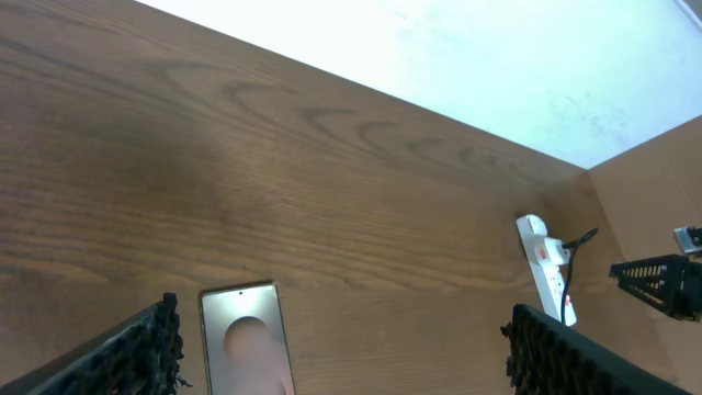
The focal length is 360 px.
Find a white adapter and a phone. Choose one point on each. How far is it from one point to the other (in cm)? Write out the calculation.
White adapter: at (546, 254), depth ~ 63.1 cm
Phone: at (249, 371), depth ~ 33.7 cm
Gap in the image plane ~ 44.8 cm
Depth gap = 63.1 - 33.7 = 29.4 cm
Distance = sqrt(gap in the image plane**2 + depth gap**2) = sqrt(44.8**2 + 29.4**2) = 53.6 cm
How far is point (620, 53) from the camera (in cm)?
62.7
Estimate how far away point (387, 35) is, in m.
0.54
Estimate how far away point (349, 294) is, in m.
0.44
